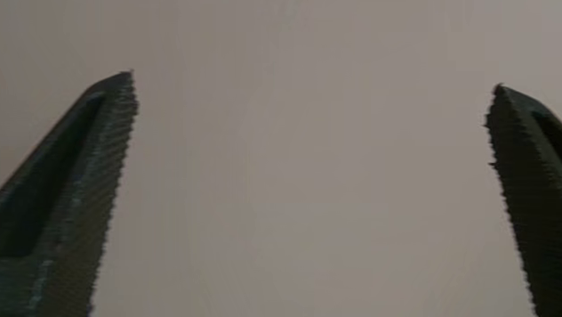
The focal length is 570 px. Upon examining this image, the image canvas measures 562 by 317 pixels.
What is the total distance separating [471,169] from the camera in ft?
1.978

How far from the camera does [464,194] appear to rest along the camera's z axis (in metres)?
0.628

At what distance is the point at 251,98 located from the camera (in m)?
0.570

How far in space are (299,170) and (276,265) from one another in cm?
16.7

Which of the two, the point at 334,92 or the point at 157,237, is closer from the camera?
the point at 334,92

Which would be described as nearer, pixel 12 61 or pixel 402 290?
pixel 12 61

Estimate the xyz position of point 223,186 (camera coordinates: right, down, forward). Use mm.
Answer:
(-68, 32, 653)

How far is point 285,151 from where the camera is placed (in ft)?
2.006

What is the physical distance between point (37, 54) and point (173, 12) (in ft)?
0.509

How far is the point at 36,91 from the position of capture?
1.926 feet

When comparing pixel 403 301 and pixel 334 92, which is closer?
pixel 334 92

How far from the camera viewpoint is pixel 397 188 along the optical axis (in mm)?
630

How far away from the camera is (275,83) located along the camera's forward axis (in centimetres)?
55.5

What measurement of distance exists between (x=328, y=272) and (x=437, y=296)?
0.471 feet

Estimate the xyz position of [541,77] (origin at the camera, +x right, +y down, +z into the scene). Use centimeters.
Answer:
(23.6, -7.5, 52.5)

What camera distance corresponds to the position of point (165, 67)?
1.819ft

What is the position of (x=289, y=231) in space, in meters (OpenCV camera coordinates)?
(0.008, 0.086, 0.691)

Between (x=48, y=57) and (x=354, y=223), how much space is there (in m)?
0.383

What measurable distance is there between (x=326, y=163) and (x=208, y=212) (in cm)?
16.2

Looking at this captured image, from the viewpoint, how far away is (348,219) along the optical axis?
67.1cm

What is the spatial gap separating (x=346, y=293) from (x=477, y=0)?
0.426 m
